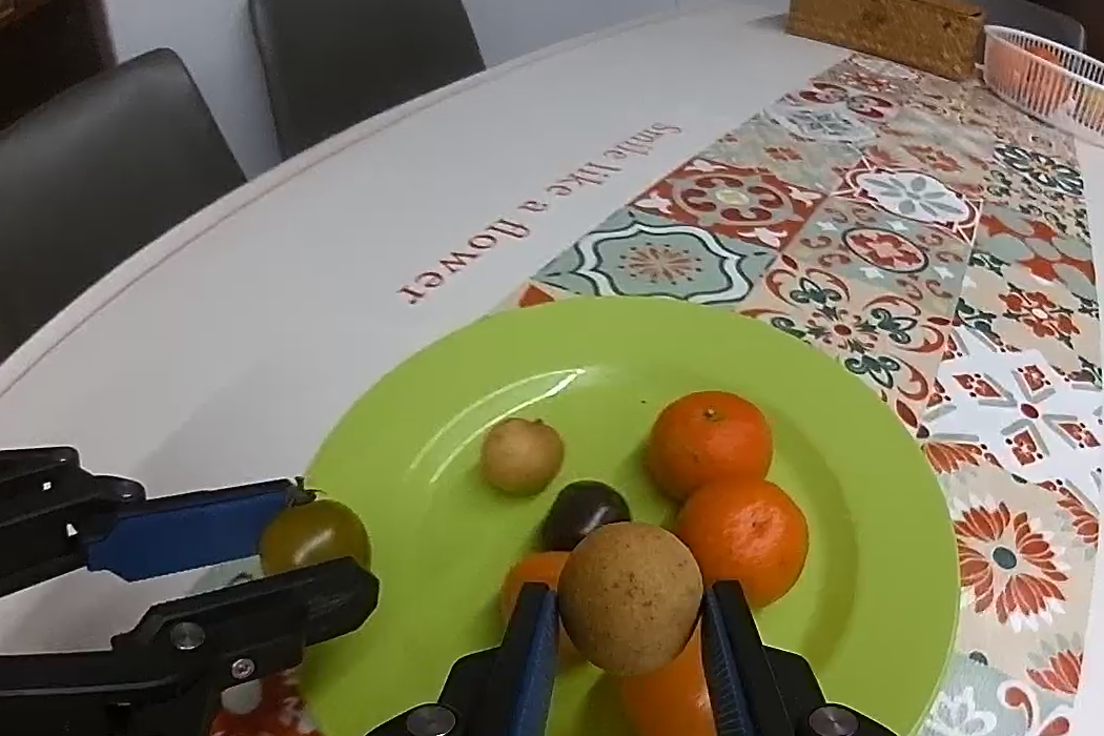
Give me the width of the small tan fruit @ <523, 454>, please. around 2.8 centimetres
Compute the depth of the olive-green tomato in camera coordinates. around 14.0 centimetres
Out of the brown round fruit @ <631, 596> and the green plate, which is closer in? the brown round fruit
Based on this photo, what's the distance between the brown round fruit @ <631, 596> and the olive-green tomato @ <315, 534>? around 8.1 centimetres
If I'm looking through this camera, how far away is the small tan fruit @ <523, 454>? around 21.1 centimetres
